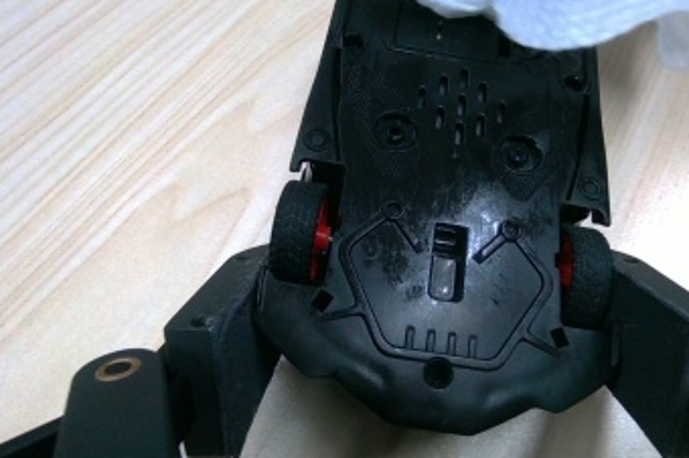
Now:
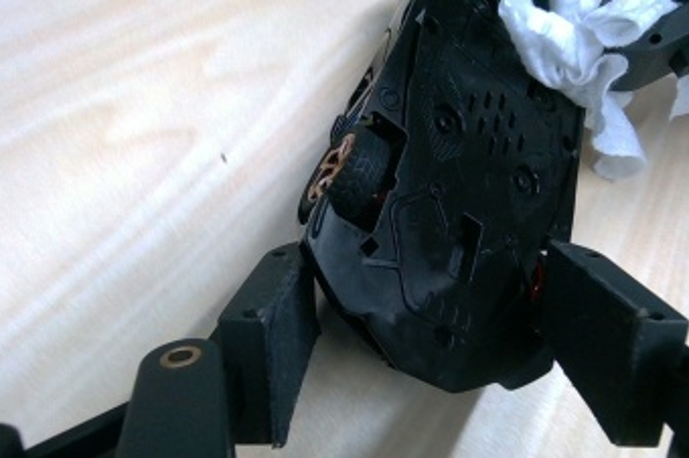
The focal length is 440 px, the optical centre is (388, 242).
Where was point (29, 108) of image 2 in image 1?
[113, 208]
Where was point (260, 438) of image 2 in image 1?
on the gripper
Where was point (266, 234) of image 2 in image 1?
hidden
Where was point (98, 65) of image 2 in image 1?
[160, 153]
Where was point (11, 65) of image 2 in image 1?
[96, 175]
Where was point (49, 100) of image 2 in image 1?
[126, 196]
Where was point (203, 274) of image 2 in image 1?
hidden
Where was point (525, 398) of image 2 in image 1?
hidden
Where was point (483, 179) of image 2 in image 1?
moved
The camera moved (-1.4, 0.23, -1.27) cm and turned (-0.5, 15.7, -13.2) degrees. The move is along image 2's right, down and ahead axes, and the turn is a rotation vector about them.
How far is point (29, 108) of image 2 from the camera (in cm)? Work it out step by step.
Same point in image 1: (113, 208)
Lens distortion: small
Without the rotation = (113, 208) rotated by (0.5, -15.7, 13.2) degrees = (-73, 101)
Disparity in x = -73 - 29 = -102 px
Pixels from centre = -73 - 388 = -461 px
Depth = (focal length × move right - pixels from centre × move ahead) / disparity = (440 × (-1.4) - (-461) × (-1.27)) / (-102) = (-616 - 585.47) / (-102) = -1201.47 / (-102) = 11.8 cm
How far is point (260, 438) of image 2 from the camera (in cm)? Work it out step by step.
Same point in image 1: it moves with the camera, so can't triangulate
Estimated depth ≈ 6.8 cm
